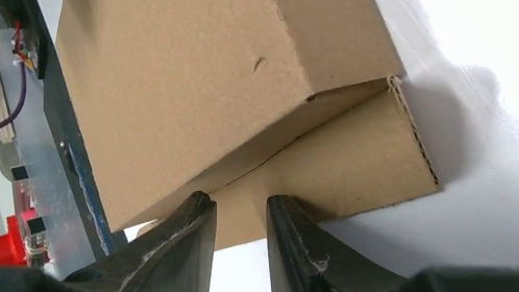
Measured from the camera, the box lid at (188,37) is twelve centimetres away.
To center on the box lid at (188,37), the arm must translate left.
